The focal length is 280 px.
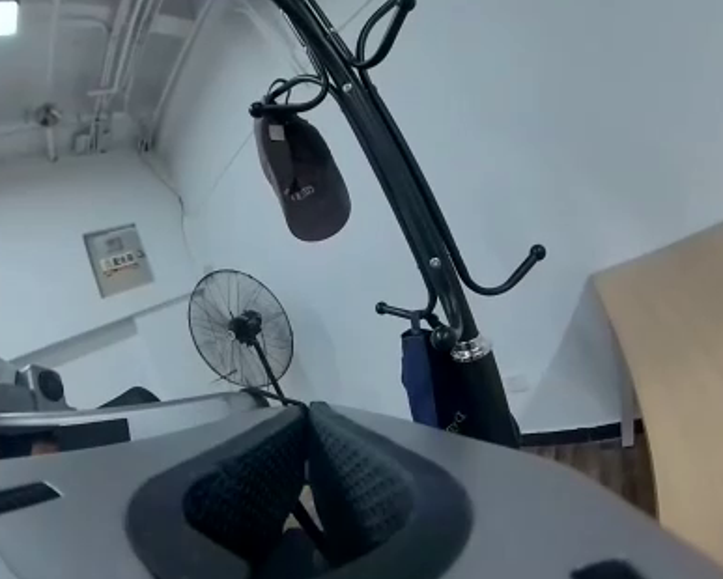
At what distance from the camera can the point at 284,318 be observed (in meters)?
1.954

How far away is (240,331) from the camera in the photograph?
1.748 metres

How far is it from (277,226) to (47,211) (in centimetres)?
203.7

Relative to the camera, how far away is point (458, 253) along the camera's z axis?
14.10 inches

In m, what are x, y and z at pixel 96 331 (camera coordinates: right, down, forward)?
(-2.072, 0.378, 1.644)

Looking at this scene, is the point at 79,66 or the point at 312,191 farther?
the point at 79,66

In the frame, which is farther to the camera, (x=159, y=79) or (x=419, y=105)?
(x=159, y=79)

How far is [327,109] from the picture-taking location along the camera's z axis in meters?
1.247

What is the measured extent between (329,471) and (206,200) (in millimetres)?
2447

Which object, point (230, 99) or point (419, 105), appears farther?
point (230, 99)

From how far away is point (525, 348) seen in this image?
3.839 feet

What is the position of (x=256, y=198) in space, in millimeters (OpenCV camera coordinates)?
(-685, -605, 1727)

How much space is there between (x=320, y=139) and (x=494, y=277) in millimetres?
930

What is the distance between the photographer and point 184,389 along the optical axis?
210.1 cm

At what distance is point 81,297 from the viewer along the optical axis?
5.129 feet

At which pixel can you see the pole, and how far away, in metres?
(357, 99), 0.323 metres

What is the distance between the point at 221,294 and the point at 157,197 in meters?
1.451

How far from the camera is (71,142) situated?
1511 millimetres
